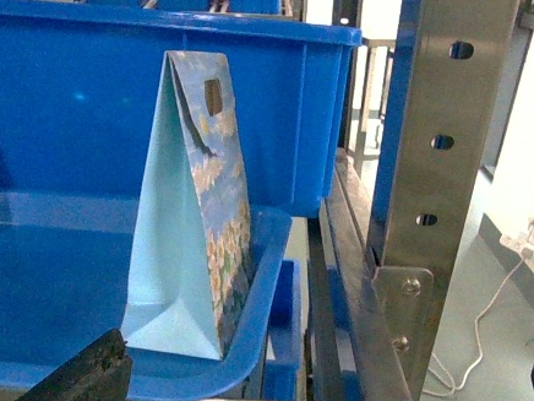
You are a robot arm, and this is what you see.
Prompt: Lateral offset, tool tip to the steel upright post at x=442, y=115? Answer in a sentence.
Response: The lateral offset of the steel upright post at x=442, y=115 from the gripper fingertips is 7.2 centimetres right.

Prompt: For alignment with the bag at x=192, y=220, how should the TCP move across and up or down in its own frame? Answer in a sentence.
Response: The alignment correction needed for the bag at x=192, y=220 in the tool frame is 5.8 centimetres left and 4.4 centimetres down.

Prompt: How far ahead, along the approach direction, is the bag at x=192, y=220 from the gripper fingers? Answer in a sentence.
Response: The forward offset of the bag at x=192, y=220 from the gripper's fingertips along the gripper's axis is 13.7 centimetres.

